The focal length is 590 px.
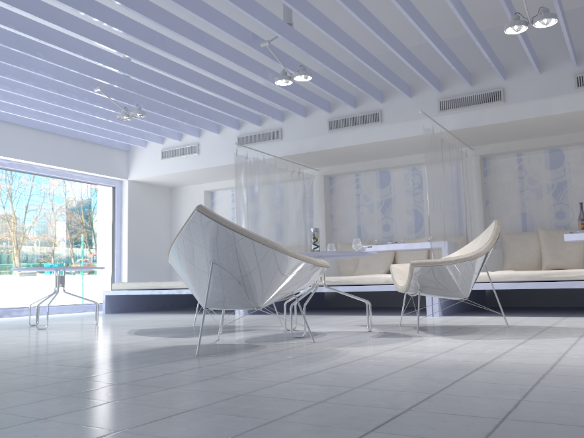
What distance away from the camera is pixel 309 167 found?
8323 millimetres

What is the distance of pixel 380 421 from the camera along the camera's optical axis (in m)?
1.45

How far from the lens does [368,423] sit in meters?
1.43

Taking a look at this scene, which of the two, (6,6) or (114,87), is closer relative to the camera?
(6,6)

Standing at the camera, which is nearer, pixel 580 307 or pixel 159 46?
pixel 159 46

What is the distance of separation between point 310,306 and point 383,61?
10.9 feet

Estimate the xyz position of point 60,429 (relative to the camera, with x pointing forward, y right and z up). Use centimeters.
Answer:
(144, -57, -52)

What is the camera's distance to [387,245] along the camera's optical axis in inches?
261

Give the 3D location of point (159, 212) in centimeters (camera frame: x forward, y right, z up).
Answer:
(965, -218, 10)

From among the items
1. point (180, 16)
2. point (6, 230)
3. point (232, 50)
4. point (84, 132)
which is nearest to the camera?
point (232, 50)

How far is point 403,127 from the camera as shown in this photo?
6873mm

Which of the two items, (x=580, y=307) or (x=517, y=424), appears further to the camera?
(x=580, y=307)

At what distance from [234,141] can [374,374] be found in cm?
624

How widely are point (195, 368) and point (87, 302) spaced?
28.5 feet

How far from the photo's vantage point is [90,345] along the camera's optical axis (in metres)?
3.51

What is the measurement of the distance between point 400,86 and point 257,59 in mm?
1812

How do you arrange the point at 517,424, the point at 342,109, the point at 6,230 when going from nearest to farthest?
the point at 517,424
the point at 342,109
the point at 6,230

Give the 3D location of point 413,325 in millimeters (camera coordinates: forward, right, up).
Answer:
(4469, 917, -809)

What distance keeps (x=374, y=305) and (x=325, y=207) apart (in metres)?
1.56

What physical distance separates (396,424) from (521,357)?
53.5 inches

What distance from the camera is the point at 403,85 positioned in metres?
6.64

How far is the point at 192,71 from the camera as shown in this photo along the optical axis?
20.2ft

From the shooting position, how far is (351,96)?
23.4ft
